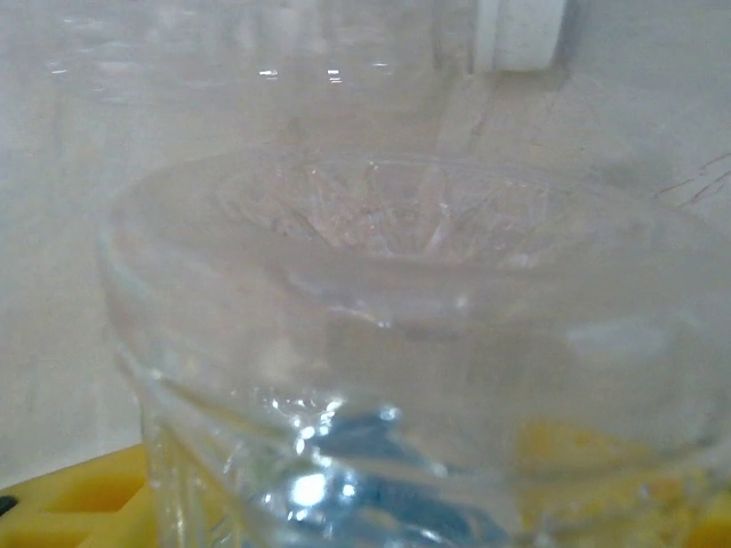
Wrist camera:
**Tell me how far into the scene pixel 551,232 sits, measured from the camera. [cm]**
14.7 cm

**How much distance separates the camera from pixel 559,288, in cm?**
14.8 cm

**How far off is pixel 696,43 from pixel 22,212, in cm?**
36.0 cm

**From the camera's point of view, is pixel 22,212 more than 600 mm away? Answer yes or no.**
No

